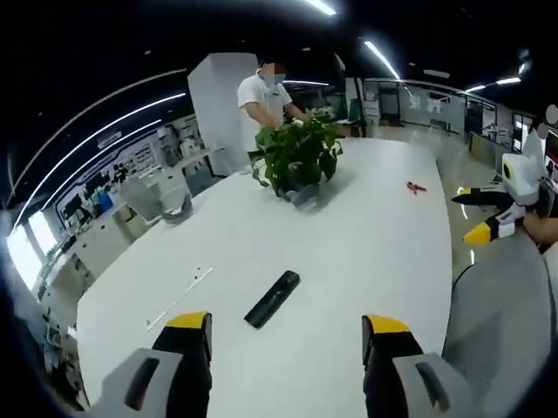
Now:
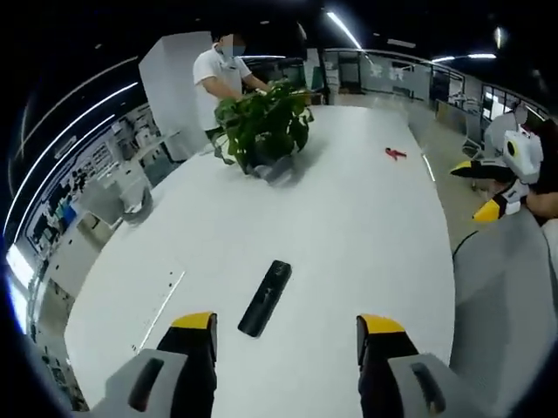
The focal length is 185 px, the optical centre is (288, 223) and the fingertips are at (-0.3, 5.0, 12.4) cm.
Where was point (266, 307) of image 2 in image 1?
[272, 305]
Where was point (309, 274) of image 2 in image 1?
[315, 285]
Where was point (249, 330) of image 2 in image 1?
[254, 321]
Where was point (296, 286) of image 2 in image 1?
[302, 292]
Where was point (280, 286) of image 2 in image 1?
[288, 290]
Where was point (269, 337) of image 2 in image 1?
[270, 330]
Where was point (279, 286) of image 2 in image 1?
[287, 290]
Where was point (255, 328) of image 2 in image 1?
[259, 321]
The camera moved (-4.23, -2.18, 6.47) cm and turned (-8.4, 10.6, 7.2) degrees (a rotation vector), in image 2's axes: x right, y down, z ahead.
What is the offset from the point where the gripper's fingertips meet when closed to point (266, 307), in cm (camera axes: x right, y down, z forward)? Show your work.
Same point in image 1: (272, 305)
Lens distortion: small
With the camera's turn undone = (272, 305) rotated by (8.4, -10.6, -7.2) degrees = (247, 280)
Shift in y = 280 - 307 = -27 px
Pixels from centre = 280 - 223 = 57 px
Depth = (focal length × move down - pixels from centre × move ahead) / shift = (185 × (-2.18) - 57 × 6.47) / (-27) = (-403.3 - 368.79) / (-27) = -772.09 / (-27) = 28.6 cm
Right of the camera ≈ -3.8 cm
Down from the camera ≈ 14.0 cm
Offset = (right, down, depth) - fingertips = (-3.8, 14.0, 28.6) - (-0.3, 5.0, 12.4) = (-3.5, 9.0, 16.2) cm
Between the fingers? no
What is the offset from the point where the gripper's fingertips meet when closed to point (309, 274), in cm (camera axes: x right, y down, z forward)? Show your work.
Same point in image 1: (315, 285)
Lens distortion: small
With the camera's turn undone = (315, 285) rotated by (8.4, -10.6, -7.2) degrees = (286, 254)
Shift in x = 286 - 309 = -23 px
Pixels from centre = 286 - 288 = -2 px
Depth = (focal length × move right - pixels from centre × move ahead) / shift = (185 × (-4.23) - (-2) × 6.47) / (-23) = (-782.55 - (-12.94)) / (-23) = -769.61 / (-23) = 33.5 cm
Right of the camera ≈ 4.0 cm
Down from the camera ≈ 9.6 cm
Offset = (right, down, depth) - fingertips = (4.0, 9.6, 33.5) - (-0.3, 5.0, 12.4) = (4.3, 4.6, 21.1) cm
Between the fingers? no
